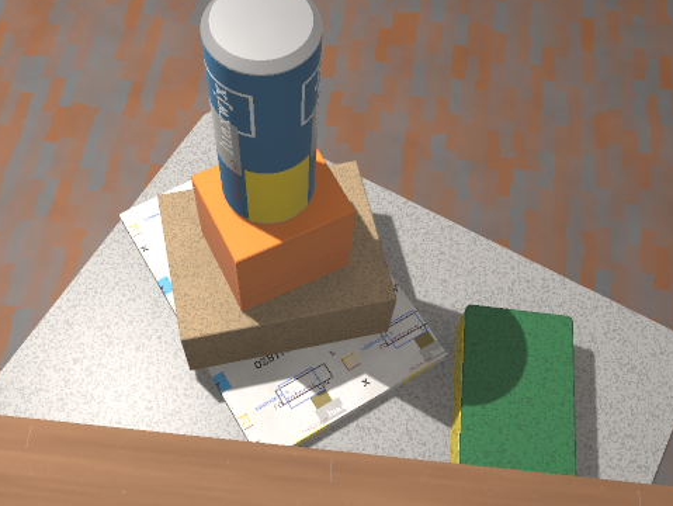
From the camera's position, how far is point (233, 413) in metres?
0.54

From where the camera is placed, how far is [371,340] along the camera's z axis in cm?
56.7

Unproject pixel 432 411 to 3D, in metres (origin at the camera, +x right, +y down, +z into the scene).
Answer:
(0.064, 0.107, 0.556)

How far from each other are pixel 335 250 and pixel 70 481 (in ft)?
0.95

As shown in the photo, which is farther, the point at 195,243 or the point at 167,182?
the point at 167,182

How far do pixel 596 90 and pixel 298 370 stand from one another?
0.35 m

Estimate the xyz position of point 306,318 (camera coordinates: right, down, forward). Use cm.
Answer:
(-1.9, 4.1, 51.5)

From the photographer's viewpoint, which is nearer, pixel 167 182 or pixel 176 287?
pixel 176 287

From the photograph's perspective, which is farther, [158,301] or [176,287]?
[158,301]

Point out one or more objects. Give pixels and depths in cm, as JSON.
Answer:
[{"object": "box", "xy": [277, 246], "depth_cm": 45.9}, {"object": "can", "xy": [264, 96], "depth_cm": 36.0}, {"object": "sponge", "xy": [514, 391], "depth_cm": 52.4}]

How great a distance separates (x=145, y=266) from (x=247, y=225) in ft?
0.54

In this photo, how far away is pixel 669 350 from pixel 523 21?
311 mm

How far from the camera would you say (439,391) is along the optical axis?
0.56m

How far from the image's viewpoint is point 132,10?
2.331ft

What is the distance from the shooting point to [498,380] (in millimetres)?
527

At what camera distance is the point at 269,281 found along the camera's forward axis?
1.616 ft

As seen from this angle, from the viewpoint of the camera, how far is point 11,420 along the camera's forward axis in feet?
0.78

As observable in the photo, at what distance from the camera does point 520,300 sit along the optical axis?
23.56 inches
